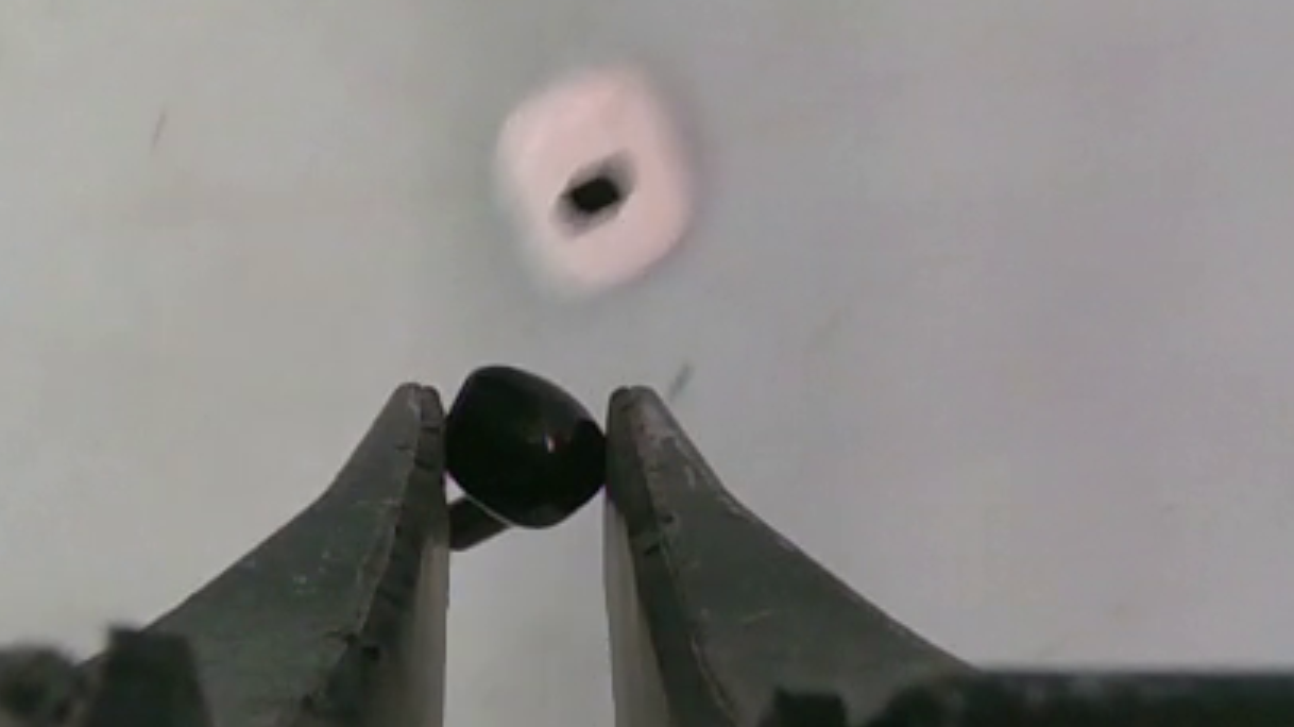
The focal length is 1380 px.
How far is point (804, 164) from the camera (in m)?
0.392
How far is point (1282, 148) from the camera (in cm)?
48.3
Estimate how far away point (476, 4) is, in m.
0.342
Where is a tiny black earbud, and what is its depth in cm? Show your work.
Location: (527, 441)
Endpoints: (518, 371), (530, 527)
Apparent size = sqrt((530 - 518)**2 + (527 - 371)**2) = 156 px
Physical size ~ 1.6 cm
Distance from the camera = focal length * physical size / apparent size = 1380 * 1.6 / 156 = 14.2 cm
